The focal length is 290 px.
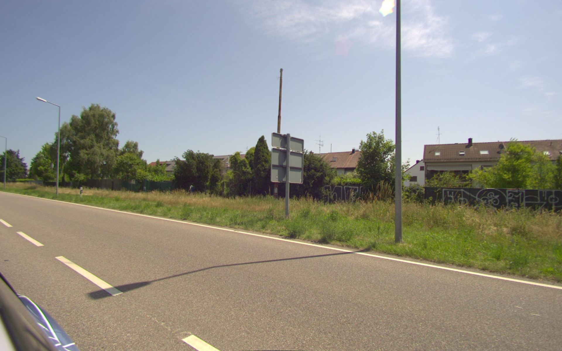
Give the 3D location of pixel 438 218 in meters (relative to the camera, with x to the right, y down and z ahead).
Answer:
(5.18, 1.35, 9.36)

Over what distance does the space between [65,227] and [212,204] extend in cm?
766

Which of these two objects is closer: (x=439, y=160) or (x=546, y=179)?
(x=546, y=179)

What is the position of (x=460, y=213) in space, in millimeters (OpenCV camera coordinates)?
(5633, 1153, 8956)

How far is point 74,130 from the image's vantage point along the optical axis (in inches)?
1983

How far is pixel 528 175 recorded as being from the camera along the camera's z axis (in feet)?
65.9

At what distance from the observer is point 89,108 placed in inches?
2007

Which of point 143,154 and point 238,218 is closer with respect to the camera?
point 238,218

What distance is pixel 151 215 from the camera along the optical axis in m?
13.0

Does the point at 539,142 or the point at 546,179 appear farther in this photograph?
the point at 539,142

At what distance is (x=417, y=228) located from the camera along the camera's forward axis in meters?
9.07

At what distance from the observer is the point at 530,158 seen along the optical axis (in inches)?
847

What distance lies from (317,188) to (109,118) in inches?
1735

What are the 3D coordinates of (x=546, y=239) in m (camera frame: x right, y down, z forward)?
(6.72, 1.58, 7.28)

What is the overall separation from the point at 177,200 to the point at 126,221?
27.3ft

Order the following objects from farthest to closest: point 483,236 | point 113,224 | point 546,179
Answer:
point 546,179
point 113,224
point 483,236

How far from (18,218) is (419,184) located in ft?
81.3

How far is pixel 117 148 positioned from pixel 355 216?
172 ft

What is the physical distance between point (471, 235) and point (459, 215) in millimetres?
2506

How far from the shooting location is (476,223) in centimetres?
869

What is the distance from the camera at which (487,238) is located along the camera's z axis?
24.4 ft

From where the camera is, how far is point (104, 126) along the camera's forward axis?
49.5 metres

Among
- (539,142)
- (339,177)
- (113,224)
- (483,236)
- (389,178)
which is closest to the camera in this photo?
(483,236)
